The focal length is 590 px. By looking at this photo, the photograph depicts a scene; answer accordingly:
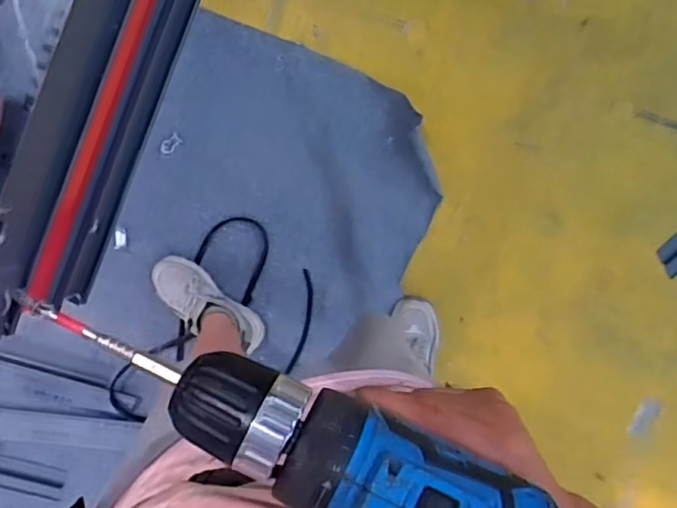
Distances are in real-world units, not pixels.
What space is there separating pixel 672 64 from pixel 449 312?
70.0 centimetres

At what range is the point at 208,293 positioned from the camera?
121.1 centimetres

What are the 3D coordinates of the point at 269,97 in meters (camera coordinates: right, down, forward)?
(-0.143, -0.325, 1.232)

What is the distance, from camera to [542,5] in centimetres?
116.8

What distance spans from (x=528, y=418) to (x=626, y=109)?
714 millimetres

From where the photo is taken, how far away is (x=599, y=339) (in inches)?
49.13

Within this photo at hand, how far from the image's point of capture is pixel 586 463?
1.314 metres

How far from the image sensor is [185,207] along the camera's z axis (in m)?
1.287

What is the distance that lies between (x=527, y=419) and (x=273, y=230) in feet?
2.368

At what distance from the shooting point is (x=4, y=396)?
1.354m

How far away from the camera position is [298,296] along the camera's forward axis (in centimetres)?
130.0

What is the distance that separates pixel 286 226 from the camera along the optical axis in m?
1.281

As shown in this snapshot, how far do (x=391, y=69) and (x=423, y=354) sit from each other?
604 mm

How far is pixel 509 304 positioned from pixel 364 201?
15.55 inches

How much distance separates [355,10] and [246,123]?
32.3 centimetres

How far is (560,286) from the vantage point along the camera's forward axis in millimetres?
1238

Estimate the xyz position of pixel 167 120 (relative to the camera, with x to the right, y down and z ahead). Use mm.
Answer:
(-351, -277, 1241)

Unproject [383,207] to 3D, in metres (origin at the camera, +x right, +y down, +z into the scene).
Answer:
(0.095, -0.099, 1.240)
